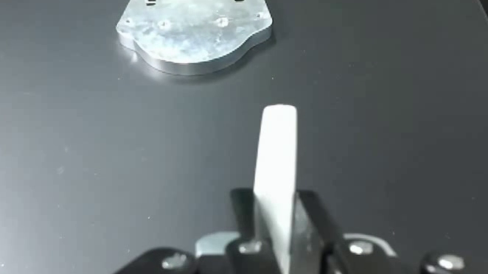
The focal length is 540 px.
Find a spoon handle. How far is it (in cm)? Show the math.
Location: (277, 166)
Edges: (253, 190), (294, 193)
Apparent size = sqrt((294 - 253)**2 + (193 - 190)**2) = 41 px
Actual size ~ 1.3 cm
Distance = focal length * actual size / apparent size = 540 * 1.3 / 41 = 17.1 cm
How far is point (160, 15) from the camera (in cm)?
68.4
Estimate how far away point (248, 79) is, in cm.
62.4
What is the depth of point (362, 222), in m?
0.489
